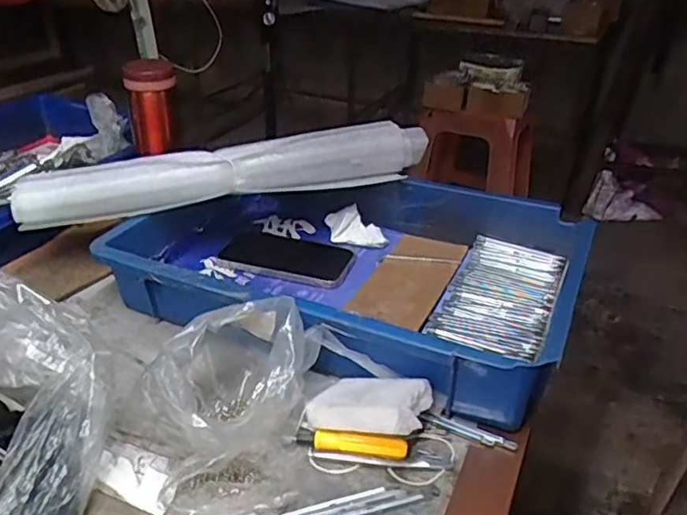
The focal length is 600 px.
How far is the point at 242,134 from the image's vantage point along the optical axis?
1869 millimetres

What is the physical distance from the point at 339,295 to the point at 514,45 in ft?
3.957

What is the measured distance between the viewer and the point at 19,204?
1.847 feet

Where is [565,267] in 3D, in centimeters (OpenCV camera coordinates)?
(23.0, 1.1, 63.5)

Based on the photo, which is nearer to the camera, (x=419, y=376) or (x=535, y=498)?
(x=419, y=376)

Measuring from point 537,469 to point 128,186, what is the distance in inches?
39.55

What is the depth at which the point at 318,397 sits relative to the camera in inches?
18.34

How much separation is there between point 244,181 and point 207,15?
1463 millimetres

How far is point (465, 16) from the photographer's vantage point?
5.222 feet

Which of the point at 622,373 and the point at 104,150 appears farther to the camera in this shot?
the point at 622,373

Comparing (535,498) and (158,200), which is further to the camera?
(535,498)

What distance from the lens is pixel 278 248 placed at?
0.697m

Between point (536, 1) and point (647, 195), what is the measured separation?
2.325ft

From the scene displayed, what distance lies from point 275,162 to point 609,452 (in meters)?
0.982

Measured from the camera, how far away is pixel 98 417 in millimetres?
407

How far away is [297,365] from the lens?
459mm

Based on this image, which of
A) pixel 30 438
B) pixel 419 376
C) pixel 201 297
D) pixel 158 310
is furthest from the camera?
pixel 158 310

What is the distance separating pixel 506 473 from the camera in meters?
0.441

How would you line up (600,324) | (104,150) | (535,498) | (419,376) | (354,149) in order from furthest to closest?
1. (600,324)
2. (535,498)
3. (104,150)
4. (354,149)
5. (419,376)

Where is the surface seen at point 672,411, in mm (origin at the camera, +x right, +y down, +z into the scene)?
(664, 311, 1236)

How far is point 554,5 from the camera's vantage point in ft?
5.183

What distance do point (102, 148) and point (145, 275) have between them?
0.286 meters

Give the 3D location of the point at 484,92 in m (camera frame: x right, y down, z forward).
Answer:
(0.351, -0.411, 1.523)
